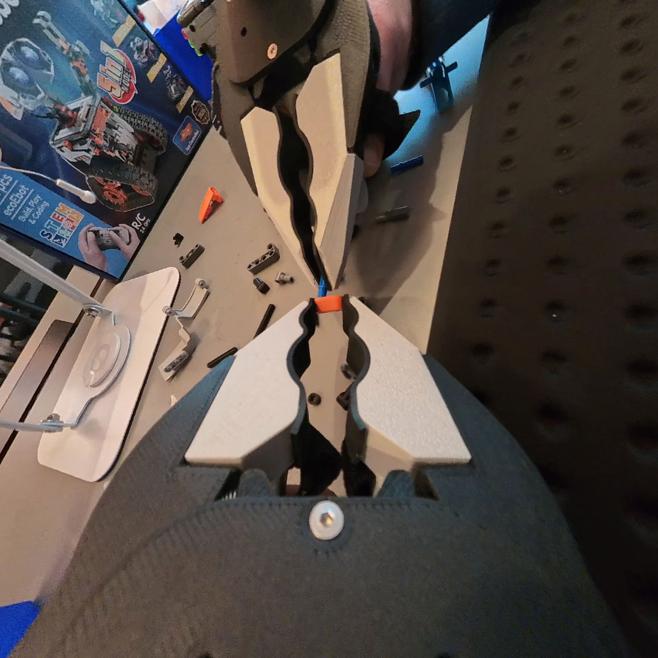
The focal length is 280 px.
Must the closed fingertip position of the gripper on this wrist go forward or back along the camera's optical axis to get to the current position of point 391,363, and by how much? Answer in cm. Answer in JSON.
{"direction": "back", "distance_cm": 6.1}

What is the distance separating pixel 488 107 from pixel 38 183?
45.4 centimetres

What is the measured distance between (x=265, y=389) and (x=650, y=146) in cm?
18.8

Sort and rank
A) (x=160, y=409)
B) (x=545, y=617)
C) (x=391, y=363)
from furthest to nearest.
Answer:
(x=160, y=409)
(x=391, y=363)
(x=545, y=617)

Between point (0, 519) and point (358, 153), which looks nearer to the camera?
point (358, 153)

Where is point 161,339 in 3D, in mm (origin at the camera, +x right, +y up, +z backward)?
(-173, -11, -286)

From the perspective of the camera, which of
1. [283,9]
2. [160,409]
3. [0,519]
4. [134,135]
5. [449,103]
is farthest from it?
[134,135]

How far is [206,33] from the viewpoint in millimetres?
289

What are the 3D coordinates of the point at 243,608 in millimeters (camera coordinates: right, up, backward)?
(-12, -40, -40)

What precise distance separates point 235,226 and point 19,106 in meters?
0.261

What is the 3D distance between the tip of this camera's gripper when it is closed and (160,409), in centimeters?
19.4

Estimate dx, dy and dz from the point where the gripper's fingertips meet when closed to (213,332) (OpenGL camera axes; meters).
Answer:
(-0.105, -0.018, -0.098)

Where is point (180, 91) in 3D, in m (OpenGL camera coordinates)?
(-0.220, 0.353, -0.410)

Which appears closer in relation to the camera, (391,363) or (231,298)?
(391,363)

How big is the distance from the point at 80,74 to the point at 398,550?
534mm

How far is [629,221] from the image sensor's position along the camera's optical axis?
0.112 m

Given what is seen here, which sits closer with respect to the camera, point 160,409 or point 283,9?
point 283,9

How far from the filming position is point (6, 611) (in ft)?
0.677

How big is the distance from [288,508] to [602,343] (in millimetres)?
123

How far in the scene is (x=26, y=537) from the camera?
10.47 inches

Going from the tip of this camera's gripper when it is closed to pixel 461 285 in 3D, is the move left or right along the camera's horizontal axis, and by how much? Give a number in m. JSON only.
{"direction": "right", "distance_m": 0.065}

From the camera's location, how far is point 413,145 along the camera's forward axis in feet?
0.718

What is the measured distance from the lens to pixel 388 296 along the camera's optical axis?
0.581 ft

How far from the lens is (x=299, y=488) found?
0.147 metres

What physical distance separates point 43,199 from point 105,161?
0.086 m

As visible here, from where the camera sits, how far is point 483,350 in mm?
120

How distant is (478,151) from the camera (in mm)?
162
